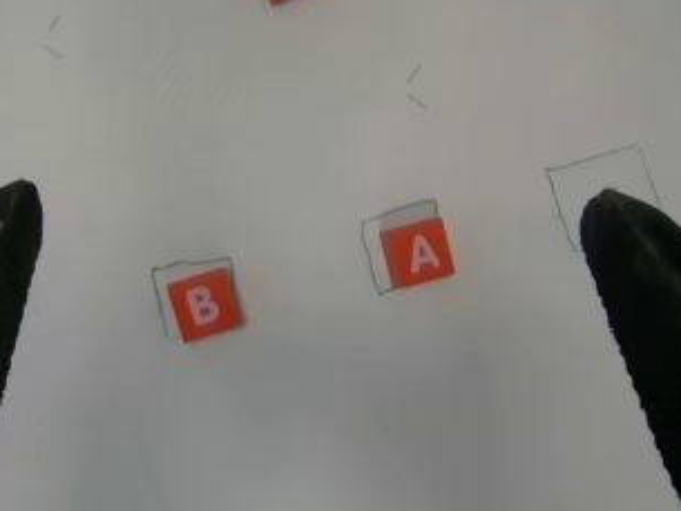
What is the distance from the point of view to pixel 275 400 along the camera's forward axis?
37.0 cm

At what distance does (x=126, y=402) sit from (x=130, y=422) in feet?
0.03

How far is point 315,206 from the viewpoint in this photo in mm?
373

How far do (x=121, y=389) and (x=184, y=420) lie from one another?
3.5 cm

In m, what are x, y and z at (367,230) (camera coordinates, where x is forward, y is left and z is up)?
(0.380, -0.013, 0.013)

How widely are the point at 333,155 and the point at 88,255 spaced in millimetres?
135

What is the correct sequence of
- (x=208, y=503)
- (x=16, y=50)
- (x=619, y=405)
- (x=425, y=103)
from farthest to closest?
(x=619, y=405) > (x=425, y=103) > (x=208, y=503) > (x=16, y=50)

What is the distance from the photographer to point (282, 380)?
1.217ft

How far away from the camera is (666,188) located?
423 millimetres

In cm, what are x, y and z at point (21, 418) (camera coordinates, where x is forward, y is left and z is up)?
(33.8, 15.7, -8.0)

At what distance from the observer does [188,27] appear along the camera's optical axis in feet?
1.16

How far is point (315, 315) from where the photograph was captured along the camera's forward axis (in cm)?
37.5

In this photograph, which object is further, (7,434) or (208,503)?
(208,503)

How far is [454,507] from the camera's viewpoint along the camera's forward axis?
1.300 ft

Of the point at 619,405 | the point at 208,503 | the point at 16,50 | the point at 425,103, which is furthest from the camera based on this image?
the point at 619,405

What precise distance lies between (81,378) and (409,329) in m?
0.17

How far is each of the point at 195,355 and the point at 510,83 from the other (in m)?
0.22

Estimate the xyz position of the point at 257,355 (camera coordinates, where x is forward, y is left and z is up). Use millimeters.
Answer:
(367, 43, -51)

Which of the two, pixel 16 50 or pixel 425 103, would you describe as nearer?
pixel 16 50

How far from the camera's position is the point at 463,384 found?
39.6cm

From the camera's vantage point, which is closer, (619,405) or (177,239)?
(177,239)

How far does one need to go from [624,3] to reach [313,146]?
0.634 ft

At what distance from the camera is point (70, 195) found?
0.34 m
